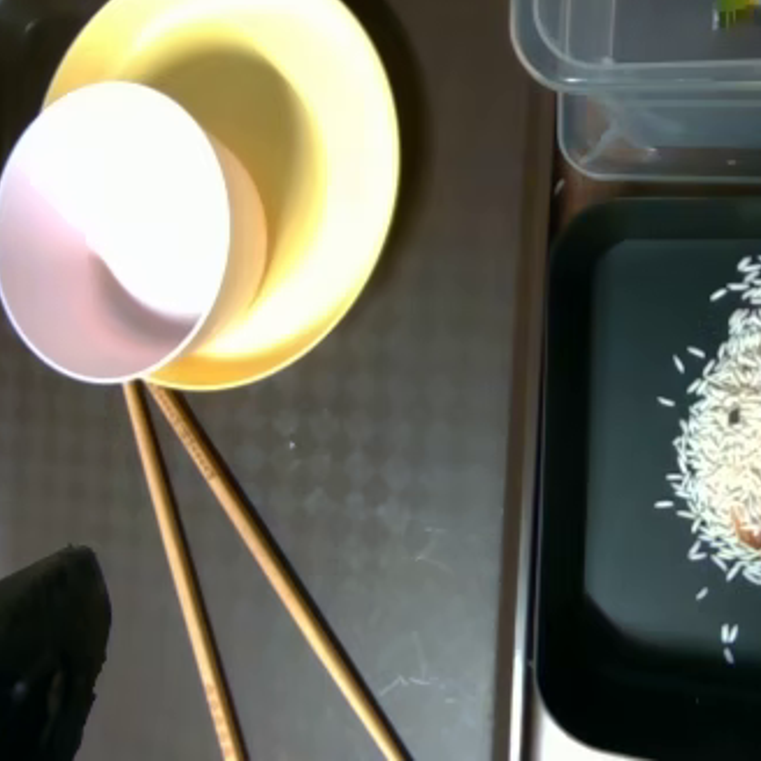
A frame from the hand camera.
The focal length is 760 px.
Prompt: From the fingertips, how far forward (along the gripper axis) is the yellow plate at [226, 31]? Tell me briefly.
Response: 11.3 inches more.

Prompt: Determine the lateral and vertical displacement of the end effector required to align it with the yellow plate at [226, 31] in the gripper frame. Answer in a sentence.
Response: Shift 4.3 inches to the left and 2.3 inches up.

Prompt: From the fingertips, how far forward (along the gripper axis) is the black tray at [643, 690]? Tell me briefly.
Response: 5.1 inches more.

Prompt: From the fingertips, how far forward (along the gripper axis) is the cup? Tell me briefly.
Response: 10.5 inches more.

